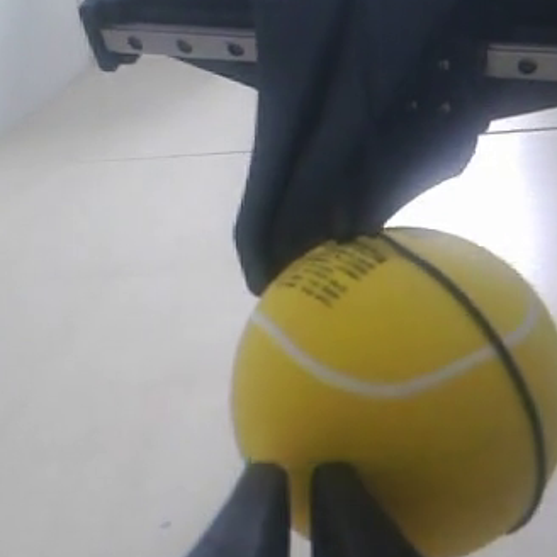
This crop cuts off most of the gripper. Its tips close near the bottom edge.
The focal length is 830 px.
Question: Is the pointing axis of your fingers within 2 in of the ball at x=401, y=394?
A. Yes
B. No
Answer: A. Yes

